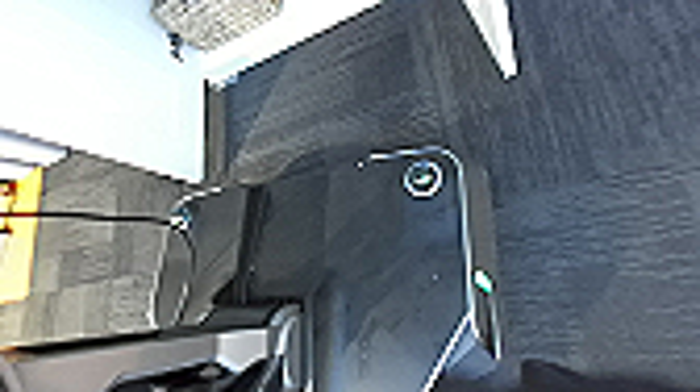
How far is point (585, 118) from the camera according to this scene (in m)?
0.72

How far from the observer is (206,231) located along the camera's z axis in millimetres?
762

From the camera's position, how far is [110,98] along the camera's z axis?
0.89 metres

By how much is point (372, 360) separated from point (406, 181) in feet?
0.88

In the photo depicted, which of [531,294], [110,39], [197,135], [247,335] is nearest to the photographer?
[247,335]

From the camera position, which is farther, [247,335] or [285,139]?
[285,139]

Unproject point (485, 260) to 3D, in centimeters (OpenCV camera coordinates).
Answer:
(22.4, 9.5, 56.1)

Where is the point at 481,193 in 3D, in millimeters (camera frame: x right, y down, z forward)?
(239, -9, 616)

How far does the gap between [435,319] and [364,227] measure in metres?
0.18

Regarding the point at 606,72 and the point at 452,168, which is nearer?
the point at 452,168

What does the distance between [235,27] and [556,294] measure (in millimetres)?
1084

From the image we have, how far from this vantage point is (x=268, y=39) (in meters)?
1.11

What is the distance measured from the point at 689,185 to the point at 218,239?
0.87 metres

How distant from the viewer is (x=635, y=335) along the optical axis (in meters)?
0.62

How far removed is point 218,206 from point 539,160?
0.67 metres

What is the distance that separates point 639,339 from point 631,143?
1.154 ft

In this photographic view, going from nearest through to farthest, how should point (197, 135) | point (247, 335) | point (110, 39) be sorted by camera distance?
point (247, 335) < point (110, 39) < point (197, 135)

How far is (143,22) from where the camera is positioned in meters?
1.02

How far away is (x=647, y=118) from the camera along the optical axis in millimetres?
674

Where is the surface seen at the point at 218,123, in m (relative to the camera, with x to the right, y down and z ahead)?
(-0.406, -0.255, 1.217)

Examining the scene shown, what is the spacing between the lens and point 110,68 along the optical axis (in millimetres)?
903

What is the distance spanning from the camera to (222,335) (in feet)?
1.43

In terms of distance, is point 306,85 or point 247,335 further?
point 306,85
